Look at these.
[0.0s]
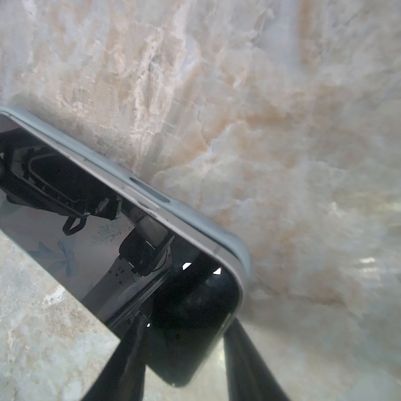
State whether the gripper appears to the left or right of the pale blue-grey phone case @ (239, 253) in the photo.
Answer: left
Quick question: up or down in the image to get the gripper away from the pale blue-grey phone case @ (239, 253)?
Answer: down
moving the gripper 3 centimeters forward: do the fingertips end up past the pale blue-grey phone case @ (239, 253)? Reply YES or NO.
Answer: YES
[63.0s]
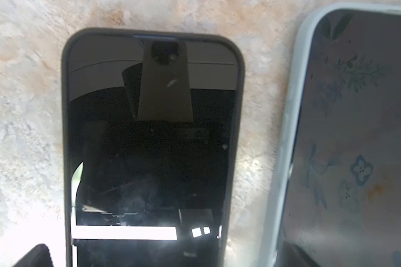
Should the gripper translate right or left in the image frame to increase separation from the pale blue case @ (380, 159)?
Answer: left
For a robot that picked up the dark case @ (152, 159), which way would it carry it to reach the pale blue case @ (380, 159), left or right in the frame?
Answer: right
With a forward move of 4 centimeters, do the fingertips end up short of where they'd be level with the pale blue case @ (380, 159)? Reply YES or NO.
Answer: NO
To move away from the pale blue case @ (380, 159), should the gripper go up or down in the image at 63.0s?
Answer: down
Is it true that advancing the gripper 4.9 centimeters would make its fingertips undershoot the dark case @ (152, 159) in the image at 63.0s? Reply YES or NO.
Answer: NO
